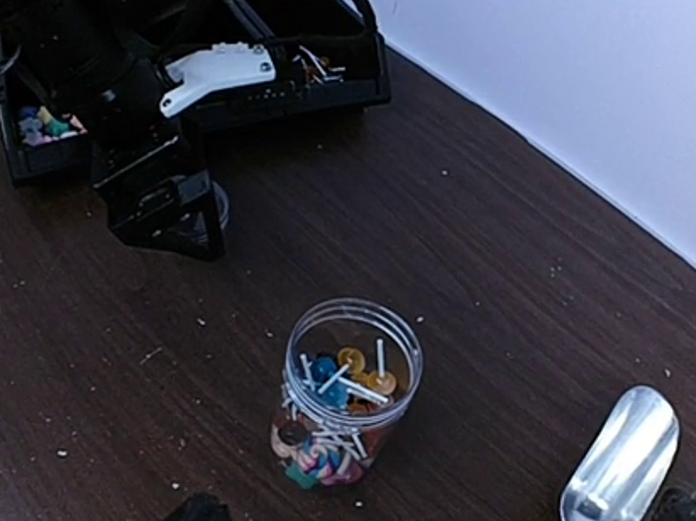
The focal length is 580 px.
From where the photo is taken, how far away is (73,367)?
13.59 inches

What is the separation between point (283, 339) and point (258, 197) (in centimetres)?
13.8

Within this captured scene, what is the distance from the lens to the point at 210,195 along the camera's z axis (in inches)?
13.17

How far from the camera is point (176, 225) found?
0.35 m

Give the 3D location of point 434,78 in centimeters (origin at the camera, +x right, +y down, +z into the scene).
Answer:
(10.1, -21.8, 66.0)

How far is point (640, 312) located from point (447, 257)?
19.0cm

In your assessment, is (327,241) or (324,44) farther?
(324,44)

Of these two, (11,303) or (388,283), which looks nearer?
(11,303)

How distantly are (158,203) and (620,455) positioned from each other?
32.1 cm

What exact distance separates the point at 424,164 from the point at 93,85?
13.22 inches

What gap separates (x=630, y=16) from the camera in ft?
1.60

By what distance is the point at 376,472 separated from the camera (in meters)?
0.34

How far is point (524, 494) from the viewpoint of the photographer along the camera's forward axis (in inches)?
13.69

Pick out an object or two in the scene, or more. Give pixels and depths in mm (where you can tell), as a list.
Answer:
- metal scoop [620, 467]: 317 mm
- clear open jar [349, 391]

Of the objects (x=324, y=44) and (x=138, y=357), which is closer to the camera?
(x=138, y=357)

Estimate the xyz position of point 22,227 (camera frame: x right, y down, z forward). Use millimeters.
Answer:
(-256, -21, 404)

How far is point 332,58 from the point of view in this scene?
60.2 cm

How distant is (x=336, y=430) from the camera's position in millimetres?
290
